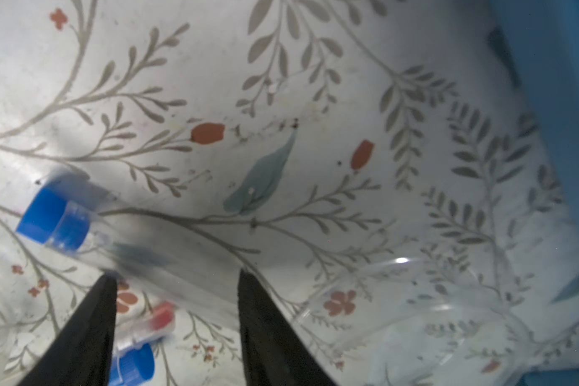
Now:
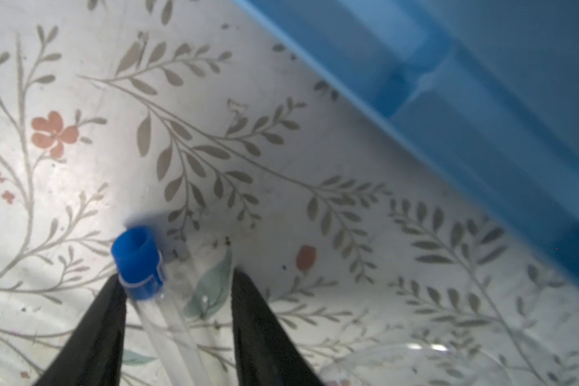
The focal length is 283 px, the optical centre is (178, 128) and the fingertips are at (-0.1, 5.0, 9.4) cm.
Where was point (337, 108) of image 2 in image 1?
out of view
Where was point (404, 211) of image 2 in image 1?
[461, 116]
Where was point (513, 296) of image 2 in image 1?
[509, 218]
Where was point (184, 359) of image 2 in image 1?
[205, 258]
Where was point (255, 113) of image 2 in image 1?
out of view
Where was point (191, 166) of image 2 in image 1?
[288, 22]
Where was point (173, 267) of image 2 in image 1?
[230, 148]
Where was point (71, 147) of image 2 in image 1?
out of view
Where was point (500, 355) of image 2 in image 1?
[480, 274]
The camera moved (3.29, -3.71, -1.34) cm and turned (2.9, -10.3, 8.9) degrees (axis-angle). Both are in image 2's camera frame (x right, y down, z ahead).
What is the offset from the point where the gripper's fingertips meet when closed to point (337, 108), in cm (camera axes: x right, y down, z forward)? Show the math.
In image 1: out of view, so can't triangulate
Depth ~ 7.5 cm
Right of the camera = (x - centre x) * depth / focal length = (337 - 178) * 7.5 / 283 = 4.2 cm
Down from the camera = (y - centre y) * depth / focal length = (108 - 128) * 7.5 / 283 = -0.5 cm
Offset = (right, down, depth) - fingertips = (4.2, -0.5, 7.5) - (-0.1, 5.0, 9.4) = (4.3, -5.5, -1.9) cm
Between the fingers? no
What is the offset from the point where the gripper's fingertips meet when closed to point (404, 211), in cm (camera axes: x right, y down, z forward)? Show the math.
In image 1: (461, 116)
Lens distortion: small
Corrected for the turn = (461, 116) rotated by (-2.9, 10.3, -8.9) degrees = (578, 71)
Shift in x = 578 - 404 = 174 px
Pixels from centre = 578 - 178 = 400 px
Depth = (focal length * move right - pixels from centre * move ahead) / shift = (283 * 3.29 - 400 * (-1.34)) / 174 = (931.07 - (-536)) / 174 = 1467.07 / 174 = 8.4 cm
Right of the camera ~ 6.8 cm
Down from the camera ~ 2.3 cm
Offset = (right, down, depth) - fingertips = (6.8, 2.3, 8.4) - (-0.1, 5.0, 9.4) = (6.9, -2.7, -1.0) cm
Between the fingers? no
